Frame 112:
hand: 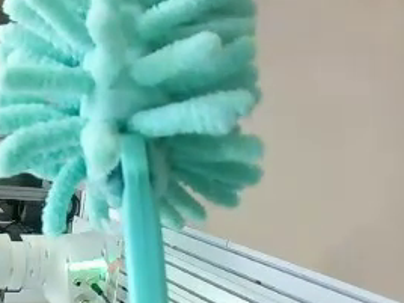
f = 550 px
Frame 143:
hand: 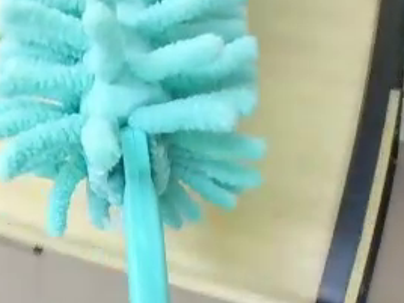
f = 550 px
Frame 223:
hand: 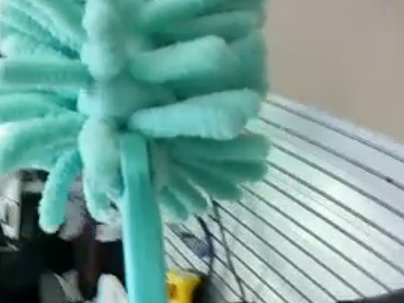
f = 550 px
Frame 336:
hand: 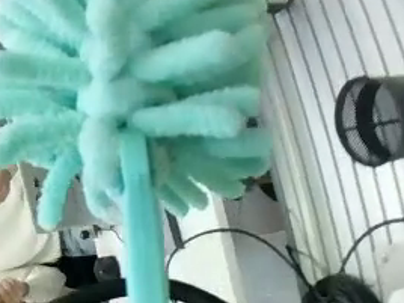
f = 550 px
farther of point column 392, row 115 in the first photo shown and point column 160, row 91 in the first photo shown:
Point column 392, row 115 in the first photo shown
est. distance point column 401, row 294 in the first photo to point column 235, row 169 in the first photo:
32 centimeters
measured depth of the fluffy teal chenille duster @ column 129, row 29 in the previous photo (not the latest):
13 centimeters
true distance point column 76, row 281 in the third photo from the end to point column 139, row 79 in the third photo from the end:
53 centimeters
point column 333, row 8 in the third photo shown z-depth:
51 centimeters
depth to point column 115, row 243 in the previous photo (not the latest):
226 centimeters
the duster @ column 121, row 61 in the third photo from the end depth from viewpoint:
14 centimeters
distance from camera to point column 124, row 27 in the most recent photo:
14 centimeters
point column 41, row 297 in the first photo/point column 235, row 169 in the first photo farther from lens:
Point column 41, row 297 in the first photo
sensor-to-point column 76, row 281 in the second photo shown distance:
63 centimeters
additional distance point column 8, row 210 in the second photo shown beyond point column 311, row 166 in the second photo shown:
4 centimeters
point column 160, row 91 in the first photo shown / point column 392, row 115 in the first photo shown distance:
35 centimeters
